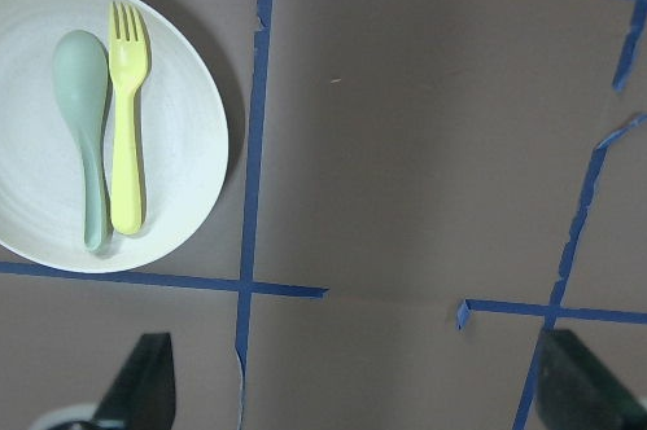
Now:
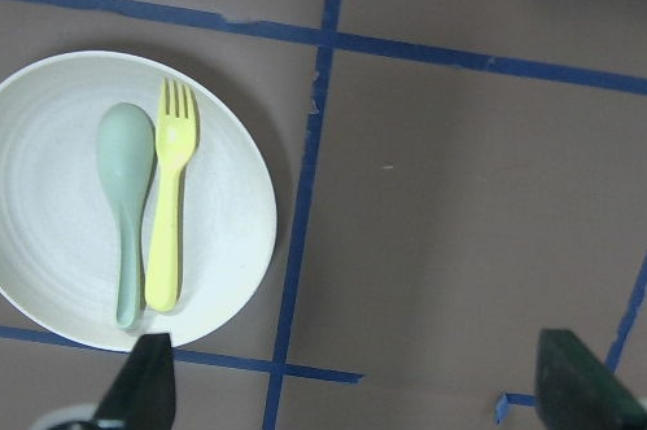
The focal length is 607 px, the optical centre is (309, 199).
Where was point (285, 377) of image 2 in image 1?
[254, 295]
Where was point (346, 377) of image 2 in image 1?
[312, 292]
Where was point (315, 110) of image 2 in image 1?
[261, 27]
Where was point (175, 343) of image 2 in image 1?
[143, 262]
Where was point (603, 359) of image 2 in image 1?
[558, 262]
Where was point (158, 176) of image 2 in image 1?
[114, 101]
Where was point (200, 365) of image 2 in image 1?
[169, 288]
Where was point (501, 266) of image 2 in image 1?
[452, 174]
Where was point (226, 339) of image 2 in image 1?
[192, 260]
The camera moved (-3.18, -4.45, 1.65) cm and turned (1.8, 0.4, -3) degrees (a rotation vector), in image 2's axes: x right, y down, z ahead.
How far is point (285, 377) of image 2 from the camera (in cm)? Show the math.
Match in image 1: (254, 295)
Lens distortion: small
With the camera's turn undone = (254, 295) rotated by (-1.8, -0.4, 3) degrees = (244, 312)
Shift in y = 312 - 377 = -65 px
Pixels from centre = 312 - 199 = 113 px
Depth = (focal length · move down - pixels from centre · move ahead) / shift = (607 · (-4.45) - 113 · 1.65) / (-65) = (-2701.15 - 186.45) / (-65) = -2887.6 / (-65) = 44.4 cm
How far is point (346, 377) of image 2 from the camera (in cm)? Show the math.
Match in image 1: (312, 292)
Lens distortion: small
With the camera's turn undone = (312, 292) rotated by (-1.8, -0.4, 3) degrees = (302, 312)
Shift in y = 312 - 377 = -65 px
Pixels from centre = 312 - 199 = 113 px
Depth = (focal length · move down - pixels from centre · move ahead) / shift = (607 · (-4.45) - 113 · 1.65) / (-65) = (-2701.15 - 186.45) / (-65) = -2887.6 / (-65) = 44.4 cm
